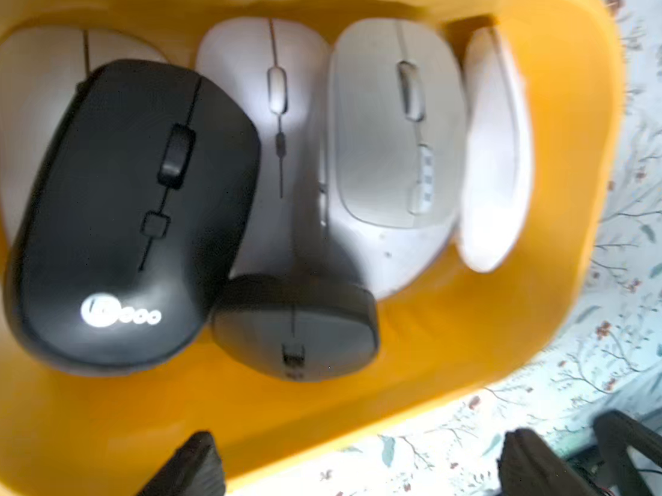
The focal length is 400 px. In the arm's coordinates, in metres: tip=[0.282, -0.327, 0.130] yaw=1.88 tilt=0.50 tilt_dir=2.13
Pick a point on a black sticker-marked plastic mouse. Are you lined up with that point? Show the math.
Black sticker-marked plastic mouse: at (295, 328)
Going straight down, the gripper lands at: (301, 356)
Offset right in the image ≈ -0.003 m
Offset up in the image ≈ 0.011 m
Image right, in the arm's axes = (cos(yaw), sin(yaw)) = (cos(1.88), sin(1.88)) = (-0.304, 0.953)
Image up, in the arm's axes = (-sin(yaw), cos(yaw)) = (-0.953, -0.304)
Move = offset right · image right + offset up · image up = -0.003 · (-0.304, 0.953) + 0.011 · (-0.953, -0.304) = (-0.010, -0.006) m
Target = tip + move = (0.282, -0.327) + (-0.010, -0.006) = (0.272, -0.333) m
Distance to move = √((-0.010)² + (-0.006)²) = 0.012 m
Lined up (within 0.02 m)? 0.012 < 0.02, so yes
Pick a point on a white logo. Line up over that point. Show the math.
White logo: at (103, 310)
Going straight down, the gripper lands at: (301, 356)
Offset right in the image ≈ -0.050 m
Offset up in the image ≈ 0.021 m
Image right, in the arm's axes = (cos(yaw), sin(yaw)) = (cos(1.88), sin(1.88)) = (-0.304, 0.953)
Image up, in the arm's axes = (-sin(yaw), cos(yaw)) = (-0.953, -0.304)
Move = offset right · image right + offset up · image up = -0.050 · (-0.304, 0.953) + 0.021 · (-0.953, -0.304) = (-0.005, -0.054) m
Target = tip + move = (0.282, -0.327) + (-0.005, -0.054) = (0.277, -0.381) m
Distance to move = √((-0.005)² + (-0.054)²) = 0.054 m
Lined up already (within 0.02 m)? 0.054 ≥ 0.02, so no
